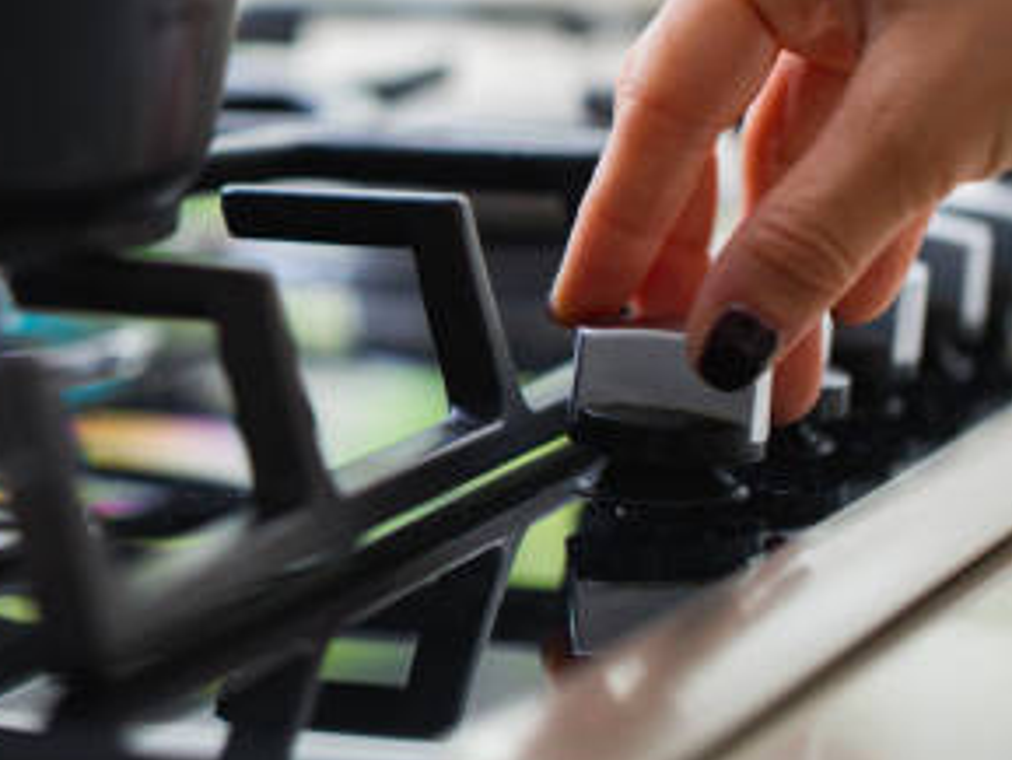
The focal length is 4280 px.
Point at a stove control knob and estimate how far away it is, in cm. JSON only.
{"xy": [660, 401], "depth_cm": 78.0}
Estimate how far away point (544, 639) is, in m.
0.69
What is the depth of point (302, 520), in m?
0.69
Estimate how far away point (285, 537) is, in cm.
68.0
